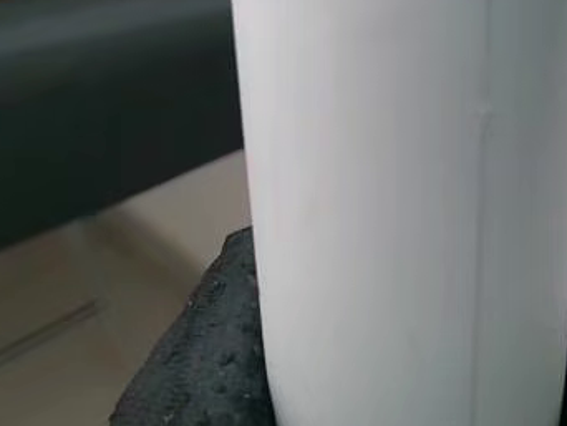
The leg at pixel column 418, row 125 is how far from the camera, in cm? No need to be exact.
5
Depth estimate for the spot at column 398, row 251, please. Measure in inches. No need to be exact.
2
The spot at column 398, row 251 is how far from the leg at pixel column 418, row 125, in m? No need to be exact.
0.01
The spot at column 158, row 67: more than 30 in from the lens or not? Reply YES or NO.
NO
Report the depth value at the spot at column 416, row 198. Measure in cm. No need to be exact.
5
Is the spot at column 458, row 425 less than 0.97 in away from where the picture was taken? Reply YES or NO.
NO
